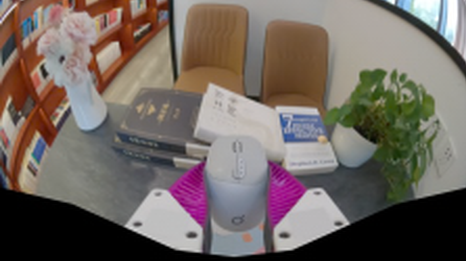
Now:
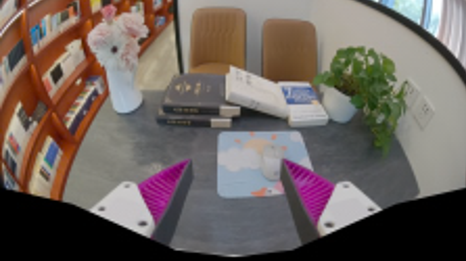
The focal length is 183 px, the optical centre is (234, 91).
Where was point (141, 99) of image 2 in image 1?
[104, 115]
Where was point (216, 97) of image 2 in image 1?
[183, 127]
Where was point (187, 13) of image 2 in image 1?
[182, 9]
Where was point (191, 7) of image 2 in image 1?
[187, 2]
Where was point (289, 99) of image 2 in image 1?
[287, 134]
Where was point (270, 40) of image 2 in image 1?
[274, 46]
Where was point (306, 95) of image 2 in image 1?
[311, 127]
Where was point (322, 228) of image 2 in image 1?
on the gripper
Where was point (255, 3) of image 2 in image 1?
[261, 0]
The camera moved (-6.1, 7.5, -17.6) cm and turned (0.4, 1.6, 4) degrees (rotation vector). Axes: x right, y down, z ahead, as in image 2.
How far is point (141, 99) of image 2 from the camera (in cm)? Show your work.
In image 1: (104, 115)
Lens distortion: too large to triangulate
Depth by eye ≈ 60.6 cm
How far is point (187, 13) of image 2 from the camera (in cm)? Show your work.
In image 1: (182, 9)
Lens distortion: too large to triangulate
Depth by eye ≈ 135.7 cm
